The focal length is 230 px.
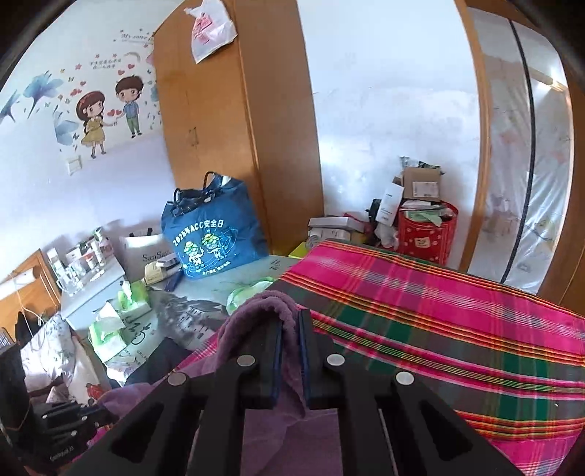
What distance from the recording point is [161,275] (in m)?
0.67

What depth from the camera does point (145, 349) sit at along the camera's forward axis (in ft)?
1.43

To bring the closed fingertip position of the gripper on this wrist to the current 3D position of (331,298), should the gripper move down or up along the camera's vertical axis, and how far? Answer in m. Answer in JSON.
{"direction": "down", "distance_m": 0.031}

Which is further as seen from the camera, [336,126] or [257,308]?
[336,126]

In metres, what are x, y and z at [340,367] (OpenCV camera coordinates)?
(0.017, 0.038, 0.070)

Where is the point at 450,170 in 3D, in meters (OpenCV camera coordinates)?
(0.812, -0.440, 0.856)

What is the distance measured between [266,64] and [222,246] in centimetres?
85.2

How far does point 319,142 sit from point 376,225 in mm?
602

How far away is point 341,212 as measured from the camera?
1.40m

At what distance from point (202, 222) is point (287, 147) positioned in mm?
659

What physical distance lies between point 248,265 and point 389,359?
52.5 centimetres

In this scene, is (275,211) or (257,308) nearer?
(257,308)

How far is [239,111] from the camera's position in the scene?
772 millimetres

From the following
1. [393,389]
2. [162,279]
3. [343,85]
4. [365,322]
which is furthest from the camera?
[343,85]

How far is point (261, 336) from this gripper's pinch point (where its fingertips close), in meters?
0.04

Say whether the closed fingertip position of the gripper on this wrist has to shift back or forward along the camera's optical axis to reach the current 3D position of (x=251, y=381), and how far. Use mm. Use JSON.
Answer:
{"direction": "back", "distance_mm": 60}

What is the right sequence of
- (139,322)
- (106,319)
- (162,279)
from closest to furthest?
(106,319), (139,322), (162,279)

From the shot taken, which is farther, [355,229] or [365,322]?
[355,229]

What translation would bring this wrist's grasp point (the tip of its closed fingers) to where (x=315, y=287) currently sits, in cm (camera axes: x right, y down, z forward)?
(4.2, 1.7, 25.8)

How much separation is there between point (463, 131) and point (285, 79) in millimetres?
917

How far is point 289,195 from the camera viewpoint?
112.7cm

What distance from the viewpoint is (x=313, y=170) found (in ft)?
4.12

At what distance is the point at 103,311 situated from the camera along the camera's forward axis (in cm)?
46.5

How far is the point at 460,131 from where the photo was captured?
72.0 centimetres

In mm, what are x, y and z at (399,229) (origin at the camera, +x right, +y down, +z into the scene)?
(529, -136, 992)

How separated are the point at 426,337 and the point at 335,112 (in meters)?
1.23

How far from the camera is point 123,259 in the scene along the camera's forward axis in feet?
3.36
